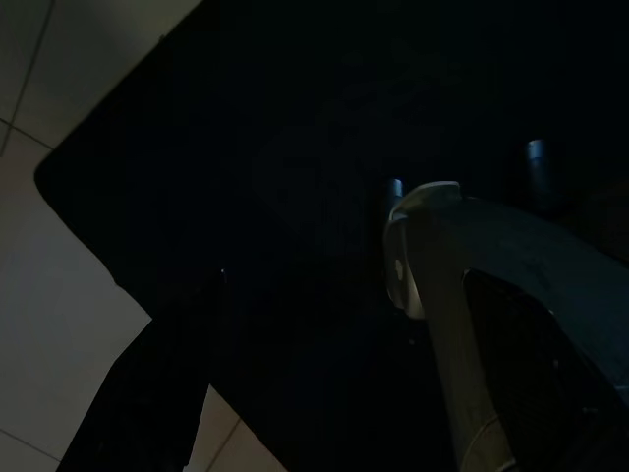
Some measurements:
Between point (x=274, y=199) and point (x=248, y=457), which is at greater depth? Point (x=248, y=457)
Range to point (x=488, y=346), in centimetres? 9.8 centimetres
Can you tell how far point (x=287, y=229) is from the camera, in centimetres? 67.7 centimetres
